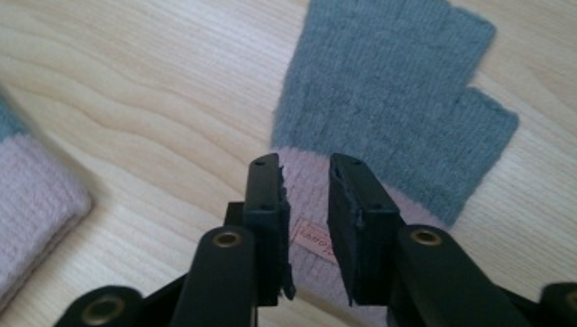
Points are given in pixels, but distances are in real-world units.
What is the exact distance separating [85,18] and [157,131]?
0.266 feet

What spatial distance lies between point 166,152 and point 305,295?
0.308ft

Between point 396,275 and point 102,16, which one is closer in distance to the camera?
point 396,275

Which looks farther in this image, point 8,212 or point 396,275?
point 8,212

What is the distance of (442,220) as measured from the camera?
155mm

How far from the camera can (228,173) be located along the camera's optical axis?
16.5 cm

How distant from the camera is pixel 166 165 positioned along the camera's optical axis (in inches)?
6.58

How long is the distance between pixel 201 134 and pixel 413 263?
0.129 metres

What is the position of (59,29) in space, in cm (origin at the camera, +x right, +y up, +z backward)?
(-12.7, 7.4, -18.5)

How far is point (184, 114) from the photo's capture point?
17.2 centimetres

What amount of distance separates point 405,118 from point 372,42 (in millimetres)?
41

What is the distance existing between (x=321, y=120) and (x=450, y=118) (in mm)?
59

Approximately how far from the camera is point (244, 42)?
179mm

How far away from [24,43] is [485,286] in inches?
9.24

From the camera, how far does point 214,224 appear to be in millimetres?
161

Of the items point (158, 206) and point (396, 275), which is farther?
point (158, 206)

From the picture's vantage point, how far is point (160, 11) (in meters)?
0.184

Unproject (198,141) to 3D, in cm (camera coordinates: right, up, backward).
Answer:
(-4.4, 1.1, -16.9)

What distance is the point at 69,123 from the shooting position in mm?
173

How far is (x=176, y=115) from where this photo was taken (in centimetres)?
17.2

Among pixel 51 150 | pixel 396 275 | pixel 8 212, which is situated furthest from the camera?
pixel 51 150

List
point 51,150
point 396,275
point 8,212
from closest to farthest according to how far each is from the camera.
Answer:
point 396,275
point 8,212
point 51,150

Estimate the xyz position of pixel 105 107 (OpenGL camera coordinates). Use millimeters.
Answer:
(-94, 29, -174)
